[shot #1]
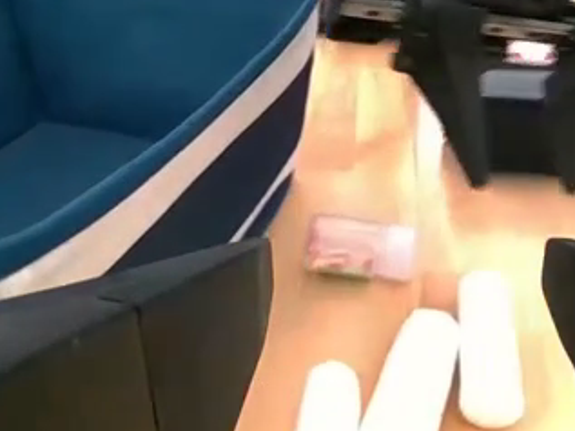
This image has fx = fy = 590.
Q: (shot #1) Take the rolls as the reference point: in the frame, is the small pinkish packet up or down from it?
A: up
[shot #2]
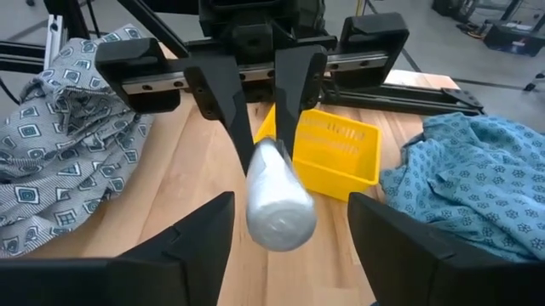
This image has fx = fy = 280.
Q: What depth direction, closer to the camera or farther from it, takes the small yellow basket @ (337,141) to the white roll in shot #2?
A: closer
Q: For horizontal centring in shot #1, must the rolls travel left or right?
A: left
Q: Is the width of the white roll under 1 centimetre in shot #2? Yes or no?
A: no
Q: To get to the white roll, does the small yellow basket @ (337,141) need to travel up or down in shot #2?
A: down
